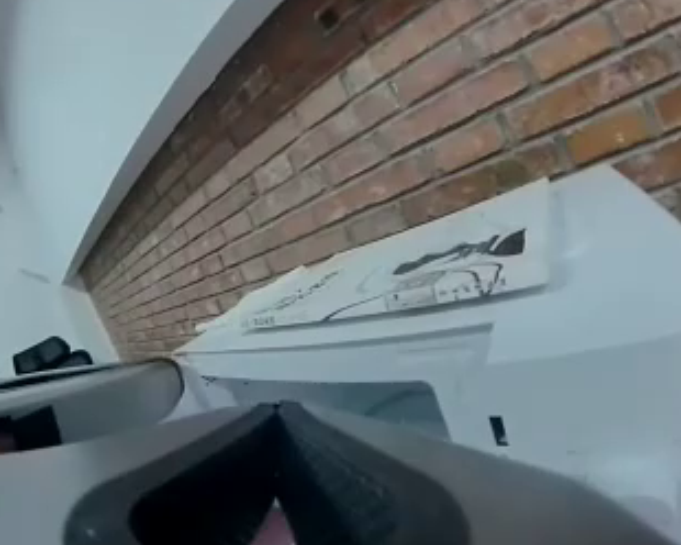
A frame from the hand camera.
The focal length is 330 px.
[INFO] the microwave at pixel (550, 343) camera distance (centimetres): 10.8
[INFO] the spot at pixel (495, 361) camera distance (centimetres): 11.6
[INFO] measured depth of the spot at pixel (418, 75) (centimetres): 43.6
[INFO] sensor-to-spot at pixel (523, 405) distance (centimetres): 11.5
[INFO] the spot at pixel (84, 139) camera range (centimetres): 80.7
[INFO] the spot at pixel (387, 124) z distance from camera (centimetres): 49.2
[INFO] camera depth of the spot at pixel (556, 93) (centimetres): 35.8
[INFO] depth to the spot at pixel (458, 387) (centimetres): 16.3
